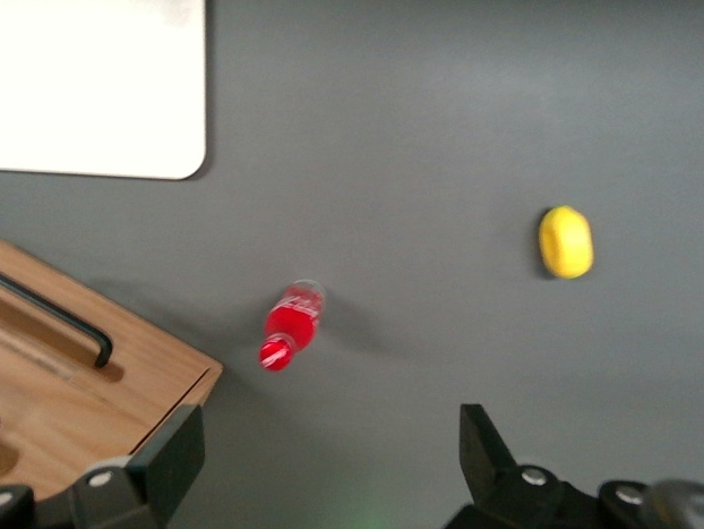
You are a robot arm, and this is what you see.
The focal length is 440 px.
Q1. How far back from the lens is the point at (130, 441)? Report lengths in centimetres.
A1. approx. 38.3 centimetres

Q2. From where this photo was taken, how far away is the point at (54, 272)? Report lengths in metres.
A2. approx. 0.554 metres

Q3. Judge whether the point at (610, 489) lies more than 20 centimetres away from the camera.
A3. no

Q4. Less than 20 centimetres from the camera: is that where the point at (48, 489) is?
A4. no

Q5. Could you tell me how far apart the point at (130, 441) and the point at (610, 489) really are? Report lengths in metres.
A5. approx. 0.399 metres

